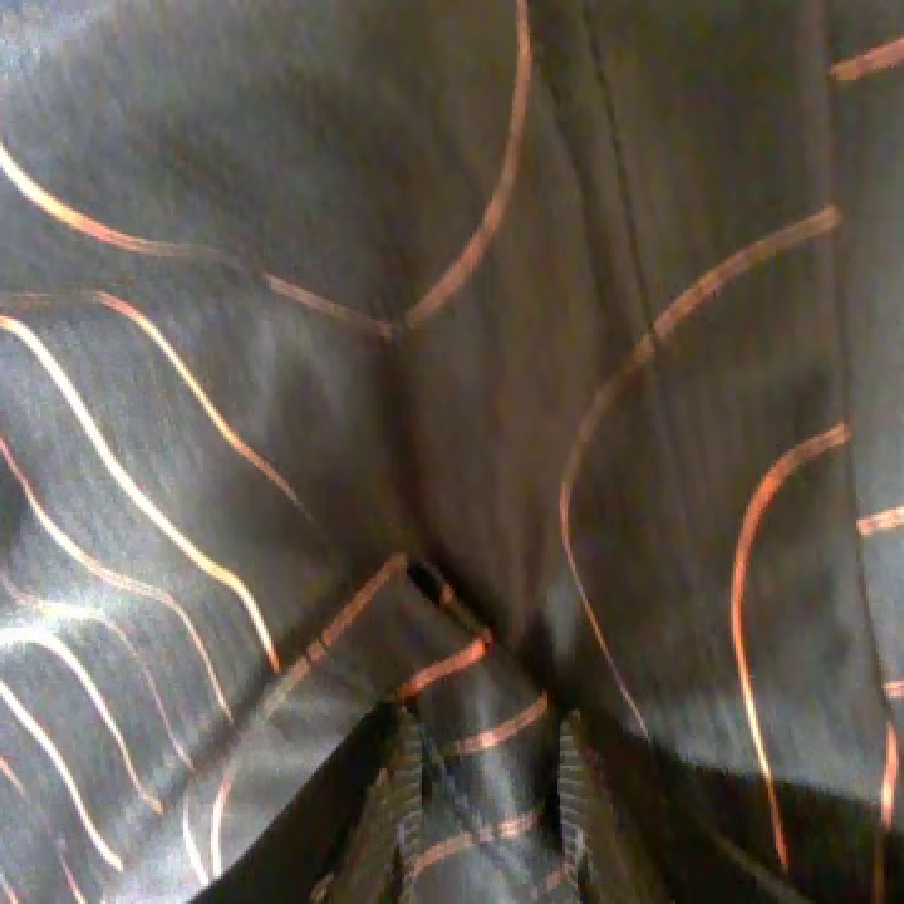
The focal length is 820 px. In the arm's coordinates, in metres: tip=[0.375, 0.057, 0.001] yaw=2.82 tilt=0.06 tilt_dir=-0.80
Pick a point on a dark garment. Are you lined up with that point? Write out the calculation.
Dark garment: pixel (330, 513)
Spot straight below the gripper: (486, 734)
Error right in the picture ≈ -0.018 m
Error up in the picture ≈ 0.027 m
Picture right, in the arm's axes = (cos(yaw), sin(yaw)) = (cos(2.82), sin(2.82)) = (-0.949, 0.316)
Picture up, in the arm's axes = (-sin(yaw), cos(yaw)) = (-0.316, -0.949)
Move = error right × picture right + error up × picture up = -0.018 × (-0.949, 0.316) + 0.027 × (-0.316, -0.949) = (0.009, -0.031) m
Goal = tip + move = (0.375, 0.057) + (0.009, -0.031) = (0.384, 0.026) m
Length of the move = √(0.009² + (-0.031)²) = 0.032 m
Lined up (within 0.02 m)? 0.032 ≥ 0.02, so no
